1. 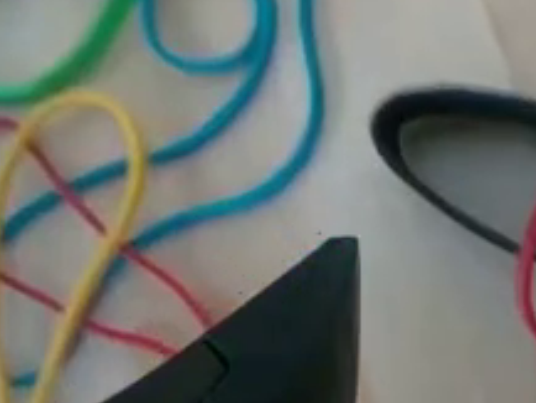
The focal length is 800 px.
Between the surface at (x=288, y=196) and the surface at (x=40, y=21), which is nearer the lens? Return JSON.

{"result": "surface at (x=288, y=196)"}

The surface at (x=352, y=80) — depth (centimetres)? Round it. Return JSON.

{"result_cm": 15}

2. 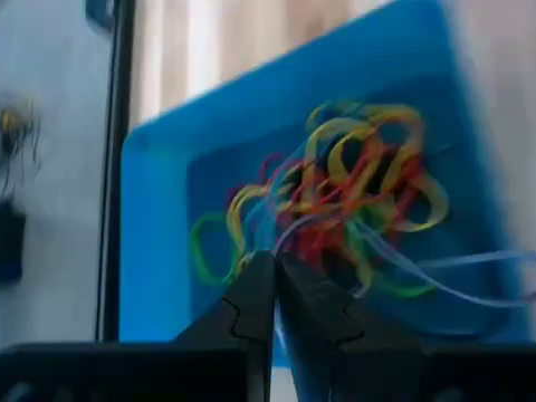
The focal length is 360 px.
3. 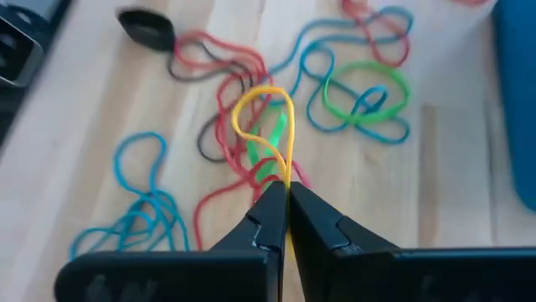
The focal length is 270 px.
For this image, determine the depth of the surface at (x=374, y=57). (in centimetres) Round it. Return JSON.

{"result_cm": 21}

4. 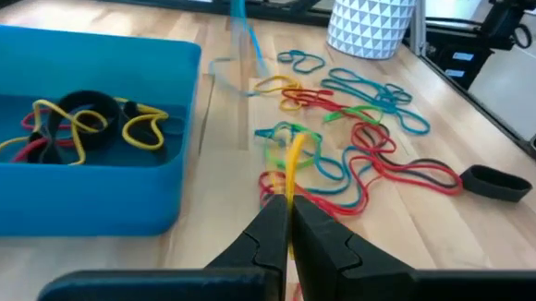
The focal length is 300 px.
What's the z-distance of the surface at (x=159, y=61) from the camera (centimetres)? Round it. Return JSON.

{"result_cm": 29}

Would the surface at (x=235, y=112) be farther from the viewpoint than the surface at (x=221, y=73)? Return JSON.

{"result": false}

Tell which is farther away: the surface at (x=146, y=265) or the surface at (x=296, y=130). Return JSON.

{"result": "surface at (x=296, y=130)"}

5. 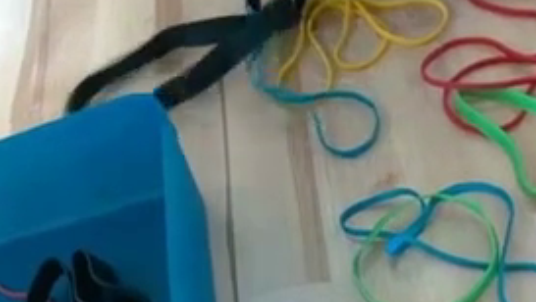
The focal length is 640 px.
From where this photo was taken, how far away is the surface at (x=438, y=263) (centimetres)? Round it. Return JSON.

{"result_cm": 27}

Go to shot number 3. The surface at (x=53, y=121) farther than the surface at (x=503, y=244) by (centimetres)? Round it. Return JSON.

{"result_cm": 6}

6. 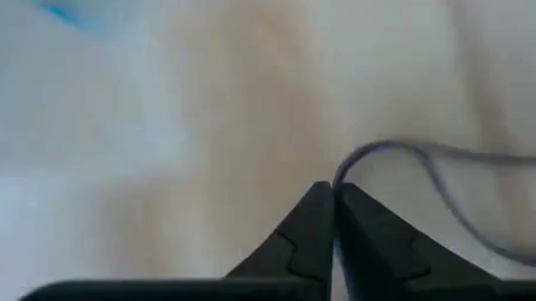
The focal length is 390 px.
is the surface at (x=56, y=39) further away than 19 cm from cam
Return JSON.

{"result": false}

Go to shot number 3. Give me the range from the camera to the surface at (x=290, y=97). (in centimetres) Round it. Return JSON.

{"result_cm": 21}

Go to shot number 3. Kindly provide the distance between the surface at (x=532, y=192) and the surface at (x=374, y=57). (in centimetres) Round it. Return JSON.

{"result_cm": 13}

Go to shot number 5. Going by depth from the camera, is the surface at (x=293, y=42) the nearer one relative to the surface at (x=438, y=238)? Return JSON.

{"result": false}

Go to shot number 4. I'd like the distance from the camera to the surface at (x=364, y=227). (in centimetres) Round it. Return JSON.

{"result_cm": 23}

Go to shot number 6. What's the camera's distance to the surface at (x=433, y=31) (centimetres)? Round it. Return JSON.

{"result_cm": 11}

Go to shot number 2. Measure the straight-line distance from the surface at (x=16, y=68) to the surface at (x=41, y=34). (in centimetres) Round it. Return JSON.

{"result_cm": 42}

